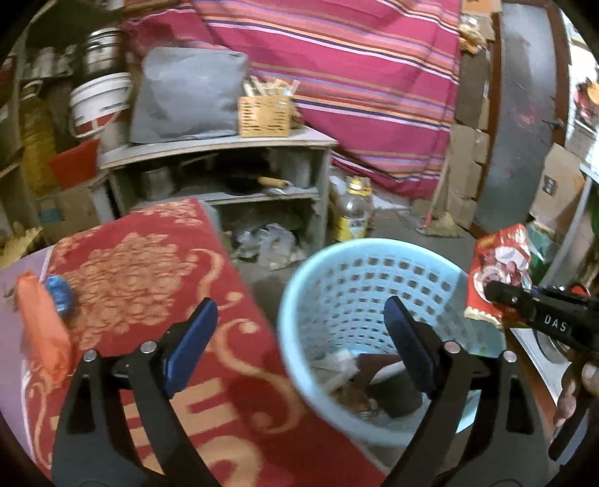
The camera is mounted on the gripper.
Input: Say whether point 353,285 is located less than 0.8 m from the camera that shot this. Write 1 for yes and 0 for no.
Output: 1
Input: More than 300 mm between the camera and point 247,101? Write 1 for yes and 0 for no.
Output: 1
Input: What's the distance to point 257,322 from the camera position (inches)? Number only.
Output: 8.0
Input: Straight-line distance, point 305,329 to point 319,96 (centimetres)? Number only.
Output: 96.8
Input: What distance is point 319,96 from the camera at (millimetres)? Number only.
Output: 888
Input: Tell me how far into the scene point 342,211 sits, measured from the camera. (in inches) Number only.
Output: 41.6
